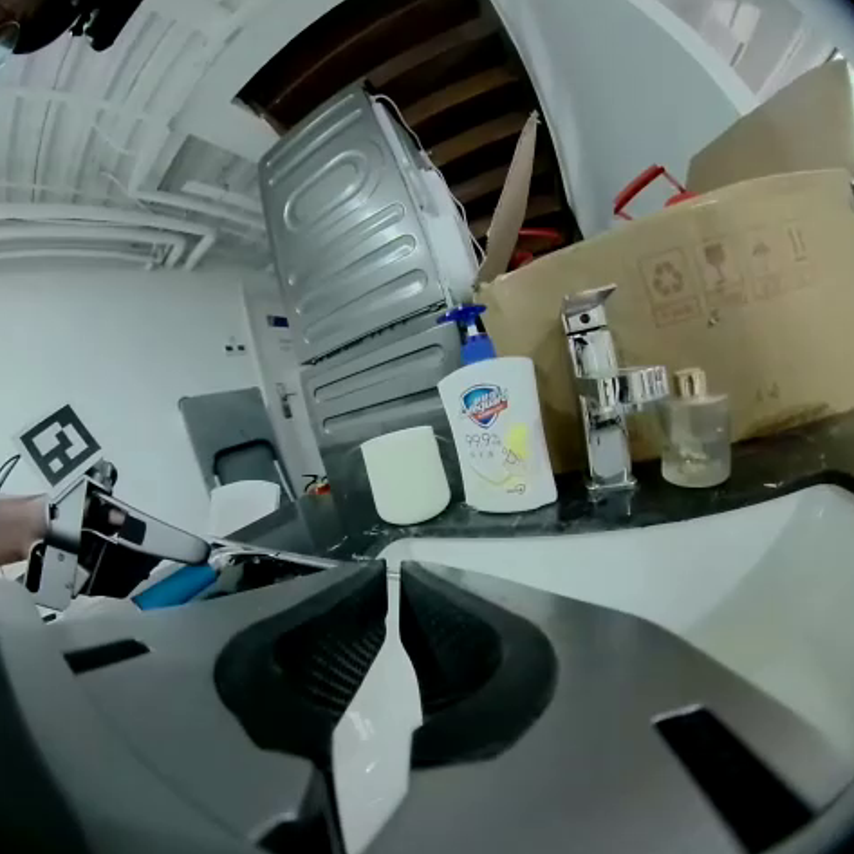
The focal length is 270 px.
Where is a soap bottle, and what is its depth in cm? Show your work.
Position in the image: (497, 436)
Edge pixels: (449, 417), (538, 400)
Apparent size = sqrt((538 - 449)^2 + (417 - 400)^2) = 91 px
True size ≈ 8.4 cm
Depth = focal length * true size / apparent size = 270 * 8.4 / 91 = 24.9 cm
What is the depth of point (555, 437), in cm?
28.2
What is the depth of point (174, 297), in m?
1.739
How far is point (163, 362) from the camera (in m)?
1.645
